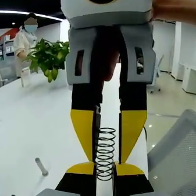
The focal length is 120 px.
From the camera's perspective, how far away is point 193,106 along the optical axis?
222.7 cm

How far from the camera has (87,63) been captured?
0.106 m

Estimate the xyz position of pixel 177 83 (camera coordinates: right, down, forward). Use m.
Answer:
(3.003, -0.623, 3.946)

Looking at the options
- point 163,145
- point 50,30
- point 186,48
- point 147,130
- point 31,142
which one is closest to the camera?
point 163,145

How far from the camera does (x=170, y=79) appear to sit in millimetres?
4372

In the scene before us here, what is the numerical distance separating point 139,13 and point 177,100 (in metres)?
3.099

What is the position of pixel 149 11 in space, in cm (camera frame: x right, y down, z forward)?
(4.2, -7.6, 8.0)

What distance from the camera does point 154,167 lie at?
0.265 m

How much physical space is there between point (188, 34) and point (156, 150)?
560.0 centimetres

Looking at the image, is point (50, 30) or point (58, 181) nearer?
point (58, 181)

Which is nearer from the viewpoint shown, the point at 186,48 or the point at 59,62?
the point at 59,62

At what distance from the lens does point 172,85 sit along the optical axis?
3.588 meters

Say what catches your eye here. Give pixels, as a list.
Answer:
- spring [105, 160]

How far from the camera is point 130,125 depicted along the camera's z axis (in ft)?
0.300

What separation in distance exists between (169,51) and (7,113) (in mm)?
5951

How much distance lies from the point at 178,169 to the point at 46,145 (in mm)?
365

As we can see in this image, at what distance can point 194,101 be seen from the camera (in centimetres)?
246.0

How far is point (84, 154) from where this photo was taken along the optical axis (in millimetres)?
308
